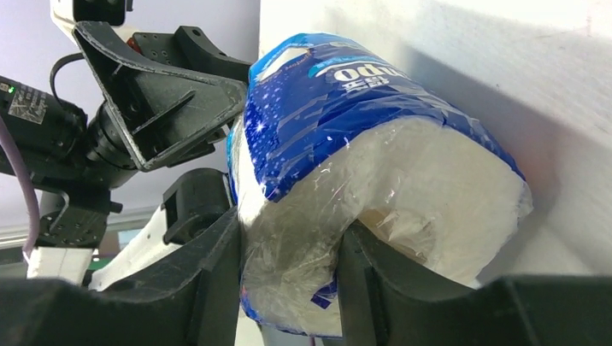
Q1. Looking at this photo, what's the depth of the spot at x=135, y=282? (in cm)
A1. It's about 7.4 centimetres away.

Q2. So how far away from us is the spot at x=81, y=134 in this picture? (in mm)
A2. Maybe 296 millimetres.

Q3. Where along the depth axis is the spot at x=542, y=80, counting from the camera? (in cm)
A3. The spot at x=542, y=80 sits about 14.0 centimetres away.

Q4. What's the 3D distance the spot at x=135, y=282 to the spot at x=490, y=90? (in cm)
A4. Around 15.7 centimetres, point to point.

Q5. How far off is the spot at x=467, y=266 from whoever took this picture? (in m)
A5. Close to 0.147 metres.

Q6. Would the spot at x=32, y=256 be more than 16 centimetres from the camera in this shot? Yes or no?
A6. Yes.

